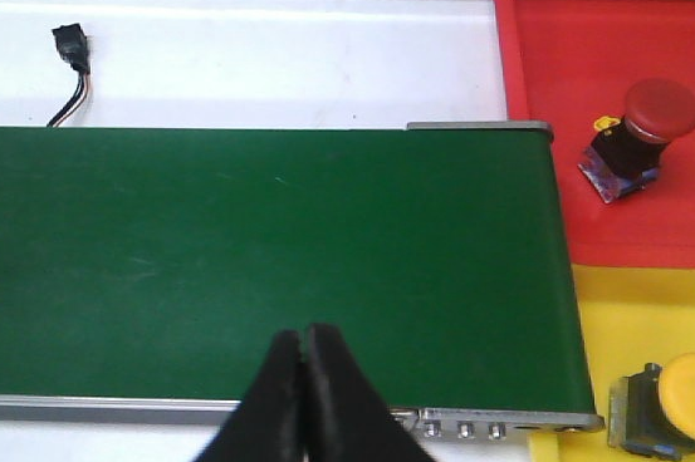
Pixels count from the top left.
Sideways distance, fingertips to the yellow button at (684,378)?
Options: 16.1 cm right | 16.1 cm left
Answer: 16.1 cm right
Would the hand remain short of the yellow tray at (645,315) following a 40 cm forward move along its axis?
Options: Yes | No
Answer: No
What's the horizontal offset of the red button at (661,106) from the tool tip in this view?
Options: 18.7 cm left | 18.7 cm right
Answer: 18.7 cm right
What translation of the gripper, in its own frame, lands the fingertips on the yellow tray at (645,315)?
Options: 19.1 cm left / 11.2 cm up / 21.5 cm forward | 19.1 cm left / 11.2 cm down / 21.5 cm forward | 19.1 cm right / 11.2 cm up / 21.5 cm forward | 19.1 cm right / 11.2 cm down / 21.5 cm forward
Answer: 19.1 cm right / 11.2 cm down / 21.5 cm forward
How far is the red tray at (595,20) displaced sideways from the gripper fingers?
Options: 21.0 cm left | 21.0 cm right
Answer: 21.0 cm right
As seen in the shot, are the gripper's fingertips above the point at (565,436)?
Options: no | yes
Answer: yes
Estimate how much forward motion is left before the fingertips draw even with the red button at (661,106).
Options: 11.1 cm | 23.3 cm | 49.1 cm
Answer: 23.3 cm
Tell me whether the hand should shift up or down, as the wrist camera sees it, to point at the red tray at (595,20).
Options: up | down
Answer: up
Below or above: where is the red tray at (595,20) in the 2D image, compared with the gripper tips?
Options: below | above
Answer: above
